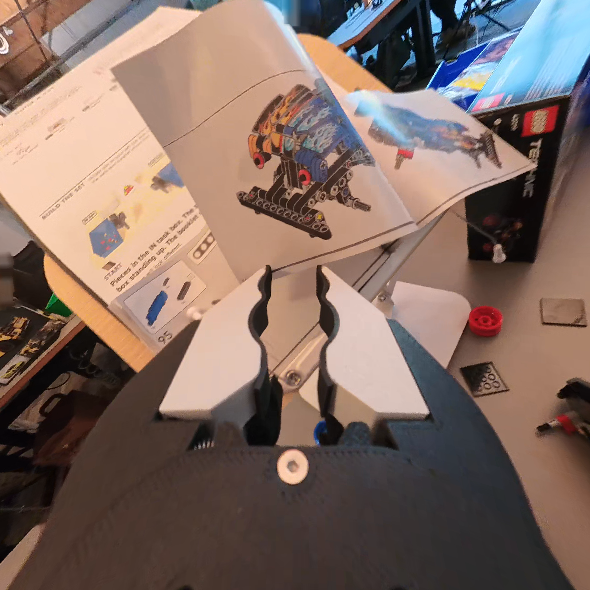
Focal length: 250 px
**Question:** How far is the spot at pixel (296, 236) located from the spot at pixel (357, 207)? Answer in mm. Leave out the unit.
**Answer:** 37

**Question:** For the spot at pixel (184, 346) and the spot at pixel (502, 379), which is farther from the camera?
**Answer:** spot at pixel (502, 379)

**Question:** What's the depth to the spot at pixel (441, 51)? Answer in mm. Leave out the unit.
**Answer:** 2534

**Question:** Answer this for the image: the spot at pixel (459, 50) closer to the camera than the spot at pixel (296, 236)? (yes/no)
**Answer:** no

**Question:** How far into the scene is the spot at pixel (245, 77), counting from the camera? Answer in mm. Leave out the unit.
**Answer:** 140

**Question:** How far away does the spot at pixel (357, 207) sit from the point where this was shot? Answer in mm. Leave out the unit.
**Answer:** 134

